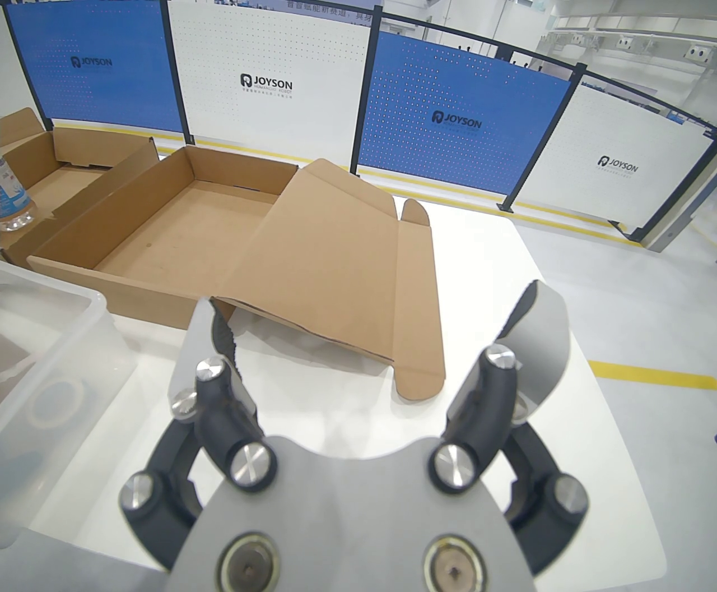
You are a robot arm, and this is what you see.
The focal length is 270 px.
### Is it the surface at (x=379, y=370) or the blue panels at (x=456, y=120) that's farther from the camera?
the blue panels at (x=456, y=120)

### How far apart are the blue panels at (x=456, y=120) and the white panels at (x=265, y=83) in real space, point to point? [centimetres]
152 cm

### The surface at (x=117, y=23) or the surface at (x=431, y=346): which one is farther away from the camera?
the surface at (x=117, y=23)

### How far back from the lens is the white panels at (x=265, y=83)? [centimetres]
202 cm

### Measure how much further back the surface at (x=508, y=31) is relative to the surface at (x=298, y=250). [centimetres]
191 cm

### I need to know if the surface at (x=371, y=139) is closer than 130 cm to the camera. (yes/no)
no

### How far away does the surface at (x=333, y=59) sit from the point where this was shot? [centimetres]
187 cm

